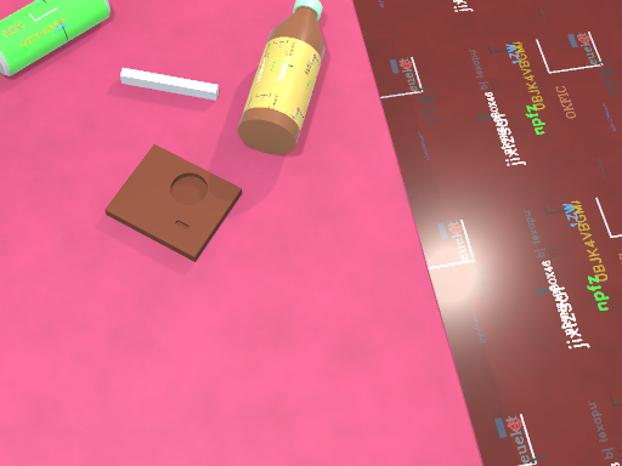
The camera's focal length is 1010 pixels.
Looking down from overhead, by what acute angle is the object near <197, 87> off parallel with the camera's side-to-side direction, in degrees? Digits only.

11

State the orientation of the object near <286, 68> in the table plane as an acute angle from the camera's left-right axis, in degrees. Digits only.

76

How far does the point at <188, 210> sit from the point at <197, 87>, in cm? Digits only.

15

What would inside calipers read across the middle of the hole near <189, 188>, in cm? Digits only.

4

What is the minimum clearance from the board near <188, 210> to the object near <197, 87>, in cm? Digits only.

7

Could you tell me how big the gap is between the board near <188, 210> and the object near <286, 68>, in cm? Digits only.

5

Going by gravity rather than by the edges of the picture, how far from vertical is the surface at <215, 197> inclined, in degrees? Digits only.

90

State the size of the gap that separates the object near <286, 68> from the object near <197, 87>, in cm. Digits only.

4

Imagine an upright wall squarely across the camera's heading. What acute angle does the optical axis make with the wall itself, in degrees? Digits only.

27

